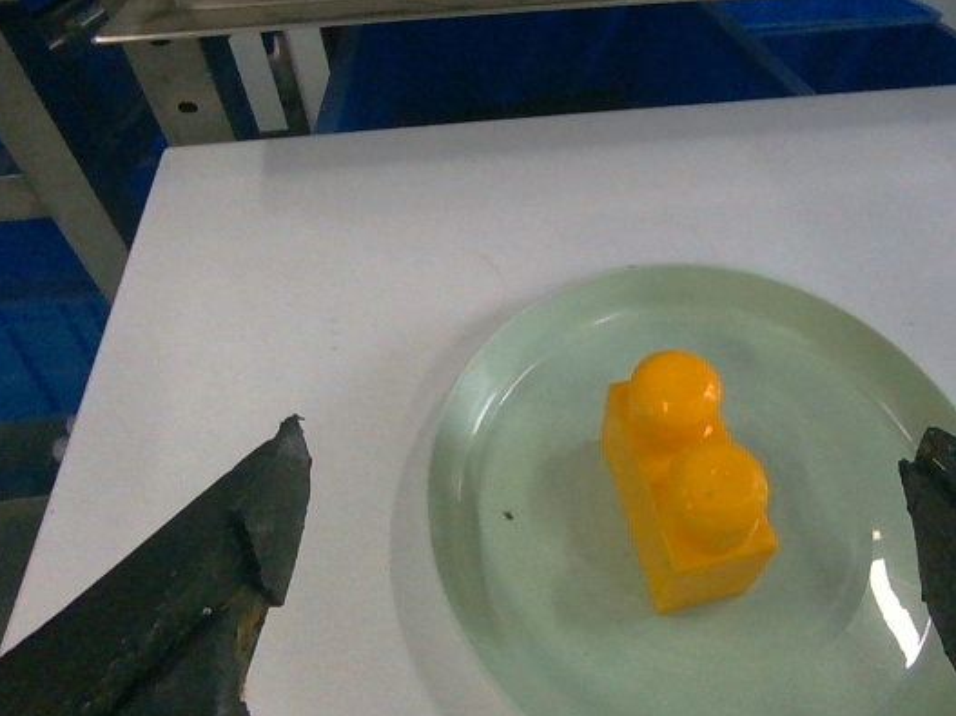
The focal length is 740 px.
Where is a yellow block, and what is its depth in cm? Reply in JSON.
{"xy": [693, 490], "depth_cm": 19.0}
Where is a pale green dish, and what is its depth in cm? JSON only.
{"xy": [831, 640], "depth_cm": 21.7}
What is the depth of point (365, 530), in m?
0.244
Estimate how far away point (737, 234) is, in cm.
34.2
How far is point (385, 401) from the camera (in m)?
0.279
